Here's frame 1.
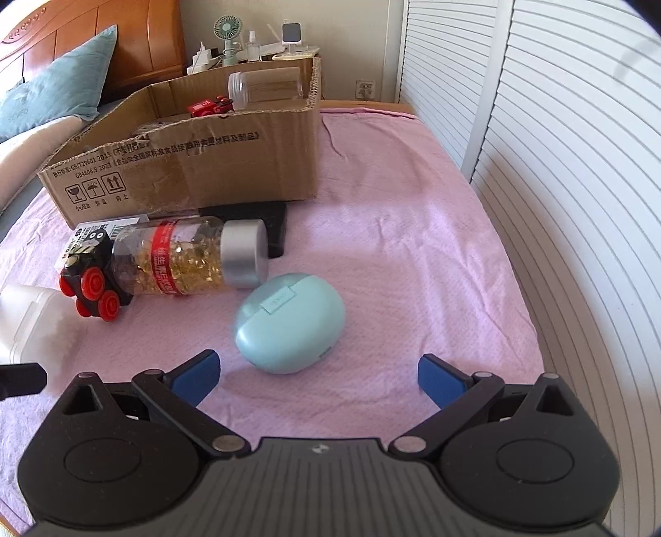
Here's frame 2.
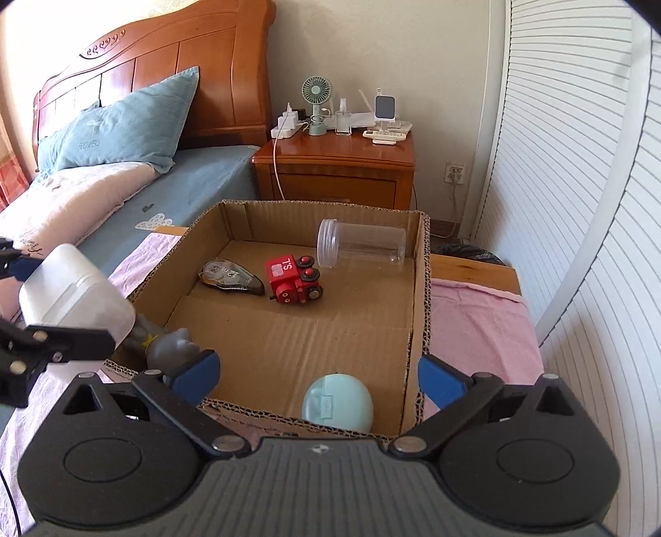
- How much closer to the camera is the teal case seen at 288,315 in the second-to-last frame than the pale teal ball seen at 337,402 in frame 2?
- 62 millimeters.
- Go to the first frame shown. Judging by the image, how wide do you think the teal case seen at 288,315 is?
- 54 millimeters.
